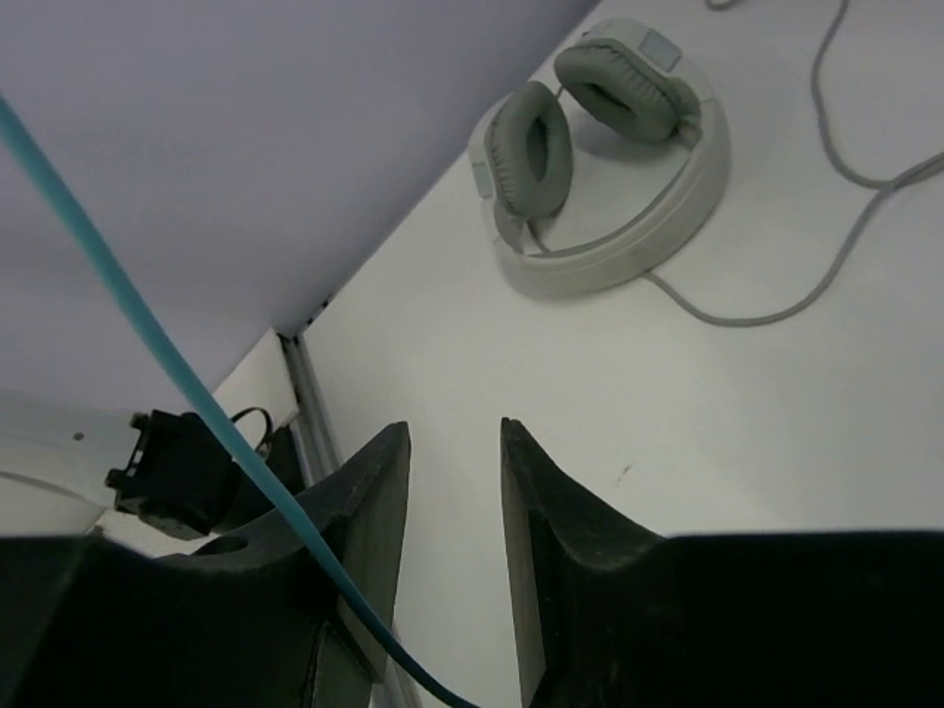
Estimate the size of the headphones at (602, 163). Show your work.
True span ≈ 17.9 cm
Endpoints: (495, 250), (706, 81)
Span in the image = sqrt((706 - 495)^2 + (250 - 81)^2) = 270 px
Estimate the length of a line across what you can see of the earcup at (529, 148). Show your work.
True span ≈ 9.9 cm
Endpoints: (515, 91), (547, 216)
Span in the image = sqrt((547 - 515)^2 + (216 - 91)^2) = 129 px
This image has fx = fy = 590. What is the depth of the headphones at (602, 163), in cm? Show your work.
Depth = focal length * true span / span in the image = 590 * 17.9 / 270 = 39.1 cm
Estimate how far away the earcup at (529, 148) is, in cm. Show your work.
Depth = focal length * true span / span in the image = 590 * 9.9 / 129 = 45.3 cm
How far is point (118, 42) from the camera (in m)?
0.534
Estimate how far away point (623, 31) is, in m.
0.391
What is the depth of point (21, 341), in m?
0.638
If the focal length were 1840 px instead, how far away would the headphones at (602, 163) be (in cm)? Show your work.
Depth = focal length * true span / span in the image = 1840 * 17.9 / 270 = 122.0 cm
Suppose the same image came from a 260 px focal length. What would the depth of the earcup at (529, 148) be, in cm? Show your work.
Depth = focal length * true span / span in the image = 260 * 9.9 / 129 = 20.0 cm
